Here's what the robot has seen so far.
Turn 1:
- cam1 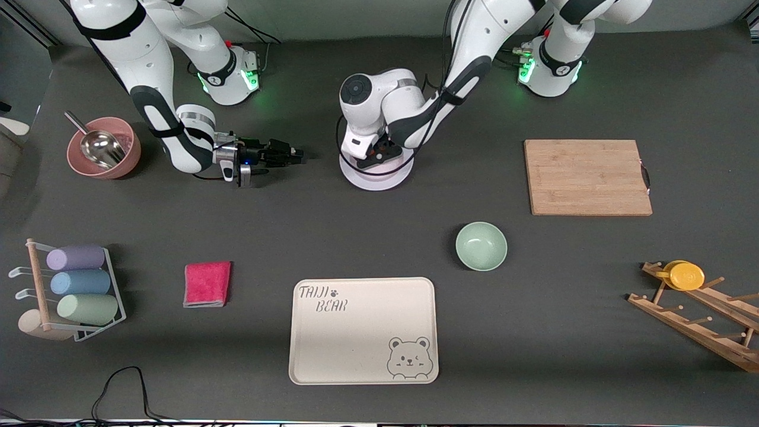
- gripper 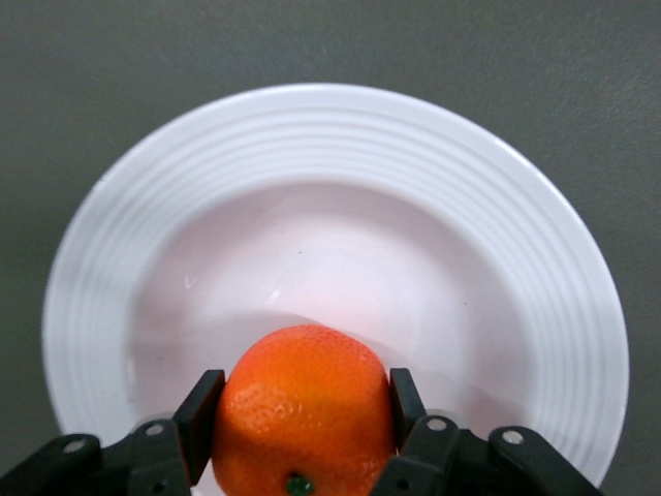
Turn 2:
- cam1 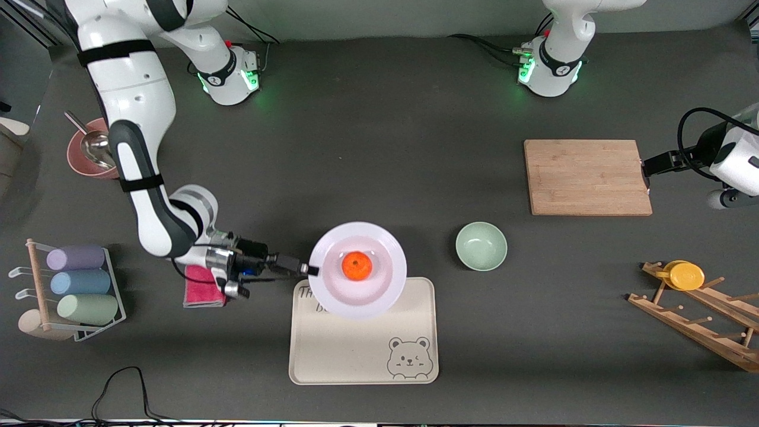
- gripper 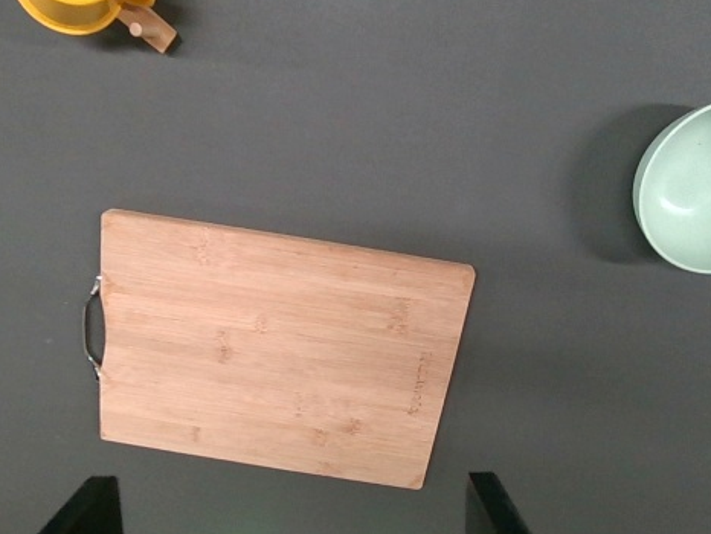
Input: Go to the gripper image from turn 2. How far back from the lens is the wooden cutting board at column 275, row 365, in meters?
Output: Its depth is about 0.550 m.
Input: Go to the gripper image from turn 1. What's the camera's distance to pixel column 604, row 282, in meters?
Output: It's 0.137 m away.
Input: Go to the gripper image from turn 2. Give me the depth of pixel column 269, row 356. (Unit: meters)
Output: That's 0.546 m.
